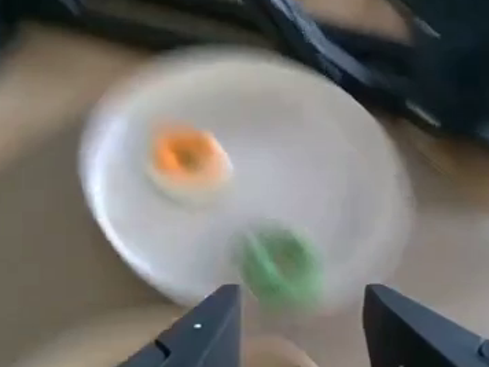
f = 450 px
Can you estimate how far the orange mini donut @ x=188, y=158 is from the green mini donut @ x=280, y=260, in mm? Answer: 89 mm
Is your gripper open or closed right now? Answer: My gripper is open.
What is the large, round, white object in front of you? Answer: A plate
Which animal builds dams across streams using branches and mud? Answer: The beaver
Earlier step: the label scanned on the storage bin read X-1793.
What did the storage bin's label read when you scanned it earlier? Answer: The storage bin's label read X-1793.
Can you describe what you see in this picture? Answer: A blurry view past two dark gripper fingers shows a round white plate holding two small ring-shaped items, with dark objects behind it.
